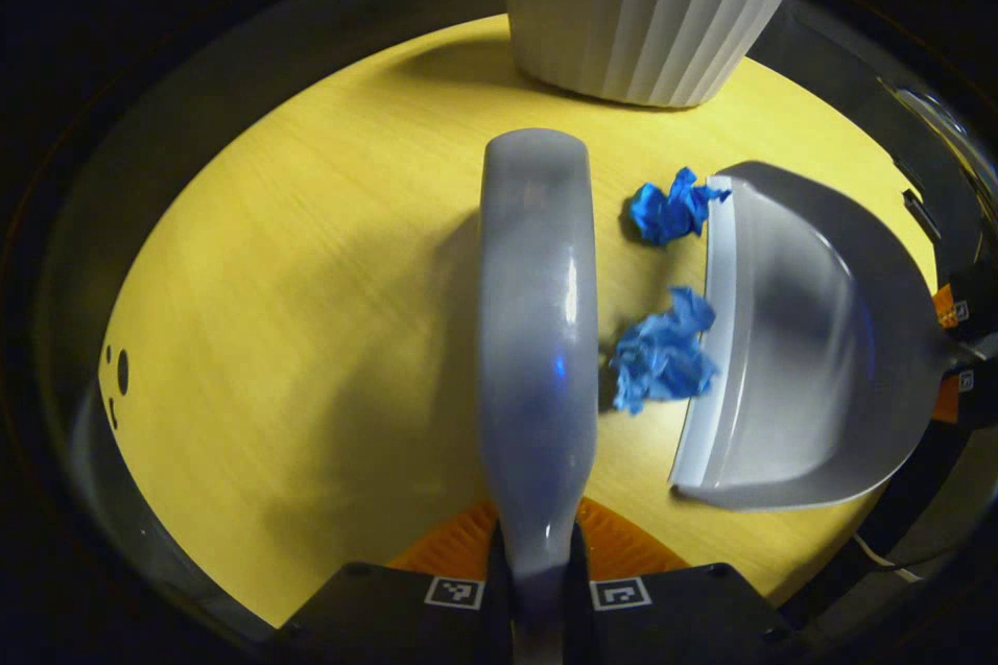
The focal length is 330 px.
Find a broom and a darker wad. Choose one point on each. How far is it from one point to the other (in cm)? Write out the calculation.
Broom: pixel (538, 338), depth ~ 9.0 cm
Darker wad: pixel (671, 208), depth ~ 14.2 cm
Gap in the image plane ~ 9.9 cm
Depth gap = 14.2 - 9.0 = 5.2 cm
Distance = sqrt(gap in the image plane**2 + depth gap**2) = sqrt(9.9**2 + 5.2**2) = 11.2 cm
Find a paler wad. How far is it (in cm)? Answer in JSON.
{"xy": [663, 354], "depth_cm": 12.5}
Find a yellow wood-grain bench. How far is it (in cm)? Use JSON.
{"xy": [290, 328], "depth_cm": 14.0}
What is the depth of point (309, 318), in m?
0.14
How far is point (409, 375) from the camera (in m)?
0.14
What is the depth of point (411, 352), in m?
0.15
